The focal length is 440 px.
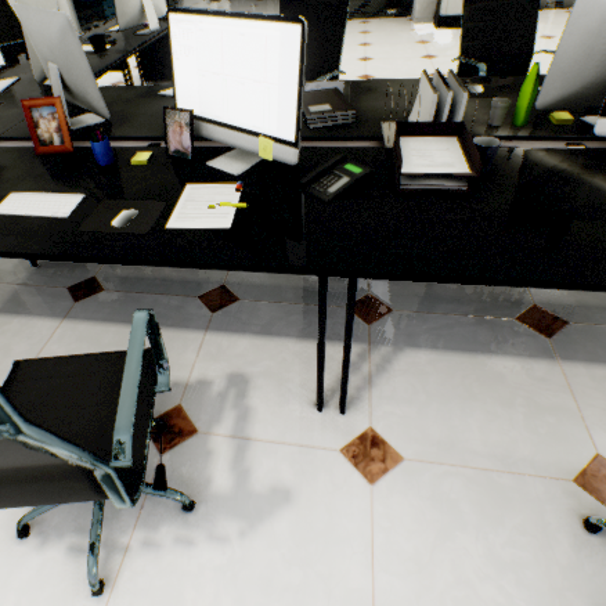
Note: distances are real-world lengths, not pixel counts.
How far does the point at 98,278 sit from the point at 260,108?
4.69ft

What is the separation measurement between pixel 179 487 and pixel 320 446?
1.70 ft

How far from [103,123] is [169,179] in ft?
2.62

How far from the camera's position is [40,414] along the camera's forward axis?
3.96ft

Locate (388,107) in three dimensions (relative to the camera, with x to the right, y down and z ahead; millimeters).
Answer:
(392, -933, 2108)

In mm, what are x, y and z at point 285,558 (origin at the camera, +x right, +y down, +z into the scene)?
(-62, 767, 1386)

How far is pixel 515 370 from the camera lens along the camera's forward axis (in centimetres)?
192

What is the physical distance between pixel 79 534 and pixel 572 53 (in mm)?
2361

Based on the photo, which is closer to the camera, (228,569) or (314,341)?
(228,569)

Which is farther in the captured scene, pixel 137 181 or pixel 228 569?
pixel 137 181

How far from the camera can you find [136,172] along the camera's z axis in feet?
5.48

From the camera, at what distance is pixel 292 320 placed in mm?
2122

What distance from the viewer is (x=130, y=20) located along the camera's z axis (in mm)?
3514

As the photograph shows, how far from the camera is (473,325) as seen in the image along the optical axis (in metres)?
2.10

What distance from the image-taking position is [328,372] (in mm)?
1899

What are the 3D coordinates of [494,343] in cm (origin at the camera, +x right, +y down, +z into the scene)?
(81, 17, 202)

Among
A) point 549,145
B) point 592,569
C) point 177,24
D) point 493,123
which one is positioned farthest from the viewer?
point 493,123

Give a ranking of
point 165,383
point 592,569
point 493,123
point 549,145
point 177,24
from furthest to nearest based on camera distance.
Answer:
point 493,123 > point 549,145 > point 177,24 > point 592,569 > point 165,383

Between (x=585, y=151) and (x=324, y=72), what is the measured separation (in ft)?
5.70

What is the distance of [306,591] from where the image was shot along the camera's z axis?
1326mm

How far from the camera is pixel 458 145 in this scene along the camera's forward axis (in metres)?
1.62

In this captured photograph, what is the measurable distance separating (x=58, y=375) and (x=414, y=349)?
1407 millimetres

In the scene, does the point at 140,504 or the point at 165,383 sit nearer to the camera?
the point at 165,383
